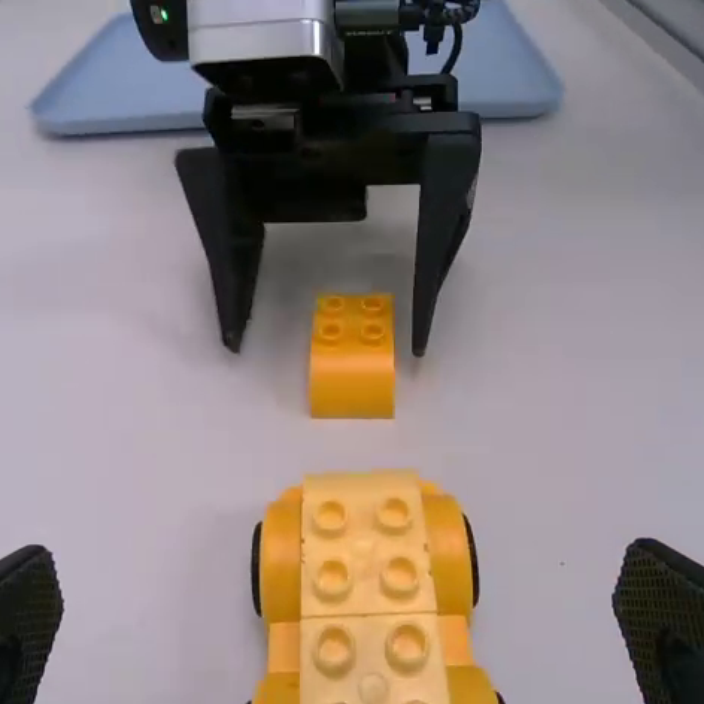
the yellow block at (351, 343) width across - 3.0 cm.
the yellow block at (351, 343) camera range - 22.0 cm.
